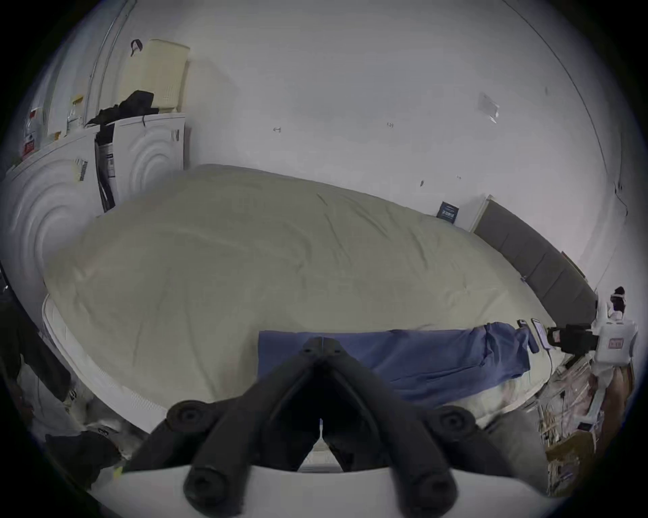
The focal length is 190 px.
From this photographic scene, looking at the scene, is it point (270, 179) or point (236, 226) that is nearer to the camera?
point (236, 226)

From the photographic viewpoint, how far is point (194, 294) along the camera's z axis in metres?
0.280

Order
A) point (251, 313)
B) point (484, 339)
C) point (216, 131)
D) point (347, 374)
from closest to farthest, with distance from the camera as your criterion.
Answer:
1. point (347, 374)
2. point (251, 313)
3. point (484, 339)
4. point (216, 131)

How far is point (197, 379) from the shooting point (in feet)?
0.596

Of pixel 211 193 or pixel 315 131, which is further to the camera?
pixel 315 131

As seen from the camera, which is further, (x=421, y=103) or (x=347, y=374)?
(x=421, y=103)

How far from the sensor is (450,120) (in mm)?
840

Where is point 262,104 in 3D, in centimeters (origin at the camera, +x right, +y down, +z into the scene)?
(-36.6, -91.4, 84.0)

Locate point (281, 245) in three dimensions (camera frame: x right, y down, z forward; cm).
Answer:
(-10.3, -3.5, 45.0)

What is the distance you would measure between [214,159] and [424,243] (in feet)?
4.321

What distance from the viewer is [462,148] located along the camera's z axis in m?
0.941

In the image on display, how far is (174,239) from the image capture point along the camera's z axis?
1.196 feet

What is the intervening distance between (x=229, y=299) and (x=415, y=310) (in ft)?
1.235

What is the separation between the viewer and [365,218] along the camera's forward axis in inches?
28.87

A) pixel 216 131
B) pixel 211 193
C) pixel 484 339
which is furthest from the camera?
pixel 216 131

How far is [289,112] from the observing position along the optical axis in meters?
0.881

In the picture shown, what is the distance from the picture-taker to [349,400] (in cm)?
6.6

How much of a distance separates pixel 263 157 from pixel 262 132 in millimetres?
158

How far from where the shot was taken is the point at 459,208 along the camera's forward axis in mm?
1201

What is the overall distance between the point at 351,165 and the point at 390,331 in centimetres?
103.9

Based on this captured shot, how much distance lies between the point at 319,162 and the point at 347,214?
0.557 m

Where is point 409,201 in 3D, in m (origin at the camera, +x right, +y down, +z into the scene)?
(0.586, -0.403, 1.195)

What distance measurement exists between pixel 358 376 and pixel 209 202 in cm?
65.9
